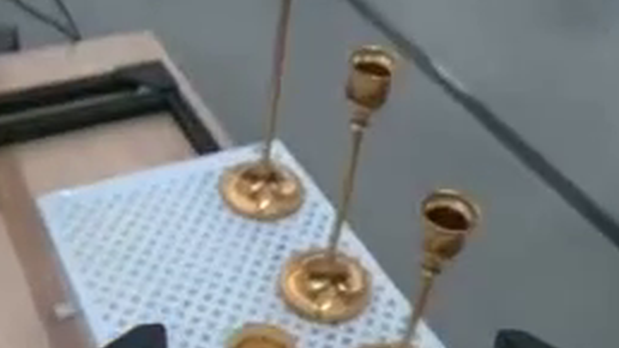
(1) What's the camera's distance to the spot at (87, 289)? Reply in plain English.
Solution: Roughly 530 millimeters.
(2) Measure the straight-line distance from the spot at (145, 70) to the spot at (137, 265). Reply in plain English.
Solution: Roughly 446 millimeters.
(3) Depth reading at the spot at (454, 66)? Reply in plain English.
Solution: Roughly 2785 millimeters from the viewpoint.
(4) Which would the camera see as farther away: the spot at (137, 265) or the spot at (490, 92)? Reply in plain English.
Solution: The more distant is the spot at (490, 92).
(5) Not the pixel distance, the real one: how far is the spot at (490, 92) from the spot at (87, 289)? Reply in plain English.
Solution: ~2311 millimeters
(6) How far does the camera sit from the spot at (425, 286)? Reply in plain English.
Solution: It's 436 millimeters away.
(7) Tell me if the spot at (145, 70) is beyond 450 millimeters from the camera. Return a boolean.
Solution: true
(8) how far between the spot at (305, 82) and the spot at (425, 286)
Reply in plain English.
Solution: Just about 2168 millimeters.
